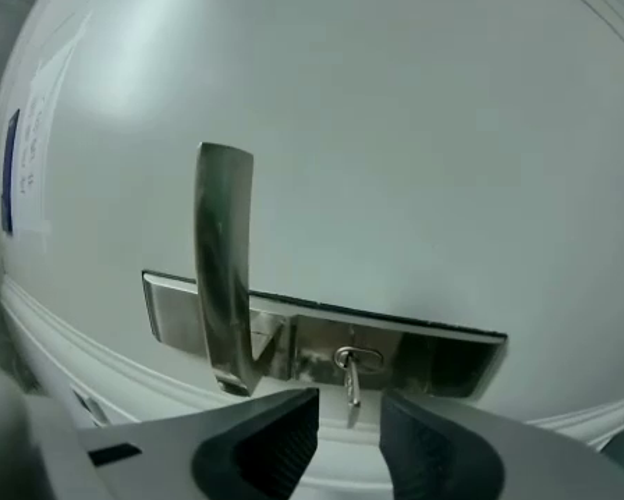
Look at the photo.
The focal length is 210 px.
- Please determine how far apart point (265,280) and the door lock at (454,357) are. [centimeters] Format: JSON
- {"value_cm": 16.1}
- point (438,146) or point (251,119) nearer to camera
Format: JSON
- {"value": "point (438,146)"}
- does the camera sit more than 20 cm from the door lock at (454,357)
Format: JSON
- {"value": false}
